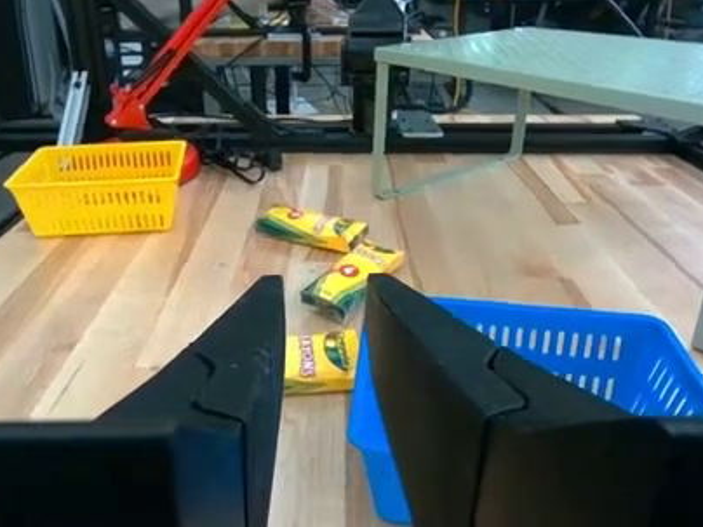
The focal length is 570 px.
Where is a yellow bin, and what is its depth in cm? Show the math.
Position in the image: (89, 188)
Edge pixels: (11, 192), (178, 185)
Size in pixels = √((178 − 11)² + (192 − 185)²) = 167 px
Actual size ≈ 14.6 cm
Depth = focal length × actual size ÷ size in pixels = 570 × 14.6 ÷ 167 = 49.8 cm
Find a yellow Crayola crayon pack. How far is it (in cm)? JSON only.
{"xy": [333, 293], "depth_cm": 39.5}
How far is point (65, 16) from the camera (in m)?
0.687
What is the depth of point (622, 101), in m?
0.352
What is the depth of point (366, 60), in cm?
67.2
